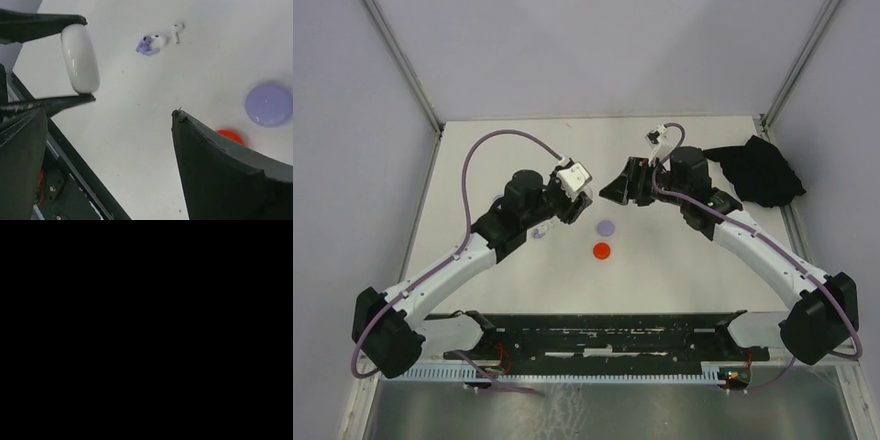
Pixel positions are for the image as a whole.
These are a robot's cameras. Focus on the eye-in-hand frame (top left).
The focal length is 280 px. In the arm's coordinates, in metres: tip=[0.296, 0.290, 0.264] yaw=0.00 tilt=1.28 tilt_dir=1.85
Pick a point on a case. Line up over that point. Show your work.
Case: at (80, 59)
Spot straight below the gripper: (253, 141)
Offset right in the picture ≈ -0.024 m
Offset up in the picture ≈ 0.037 m
Picture right, in the arm's axes = (cos(yaw), sin(yaw)) = (cos(0.00), sin(0.00)) = (1.000, 0.000)
Picture up, in the arm's axes = (-sin(yaw), cos(yaw)) = (0.000, 1.000)
Move = offset right × picture right + offset up × picture up = -0.024 × (1.000, 0.000) + 0.037 × (0.000, 1.000) = (-0.024, 0.037) m
Goal = tip + move = (0.296, 0.290) + (-0.024, 0.037) = (0.272, 0.327) m
Length of the move = √((-0.024)² + 0.037²) = 0.044 m
Already lined up (within 0.02 m)? 0.044 ≥ 0.02, so no
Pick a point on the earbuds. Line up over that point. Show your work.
Earbuds: at (151, 43)
Spot straight below the gripper: (253, 141)
Offset right in the picture ≈ -0.132 m
Offset up in the picture ≈ 0.161 m
Picture right, in the arm's axes = (cos(yaw), sin(yaw)) = (cos(0.00), sin(0.00)) = (1.000, 0.000)
Picture up, in the arm's axes = (-sin(yaw), cos(yaw)) = (0.000, 1.000)
Move = offset right × picture right + offset up × picture up = -0.132 × (1.000, 0.000) + 0.161 × (0.000, 1.000) = (-0.132, 0.161) m
Goal = tip + move = (0.296, 0.290) + (-0.132, 0.161) = (0.164, 0.451) m
Length of the move = √((-0.132)² + 0.161²) = 0.208 m
Already lined up (within 0.02 m)? 0.208 ≥ 0.02, so no
